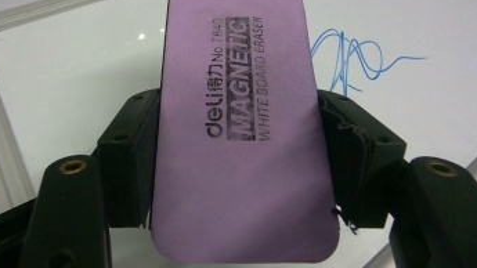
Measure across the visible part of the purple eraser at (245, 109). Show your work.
Physical size ≈ 4.8 cm
Opposite edges: (161, 109), (318, 109)
Size in the image = 318 - 161 = 157 px
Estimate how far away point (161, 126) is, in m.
0.089
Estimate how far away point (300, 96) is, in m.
0.093
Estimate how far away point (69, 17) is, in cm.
21.3
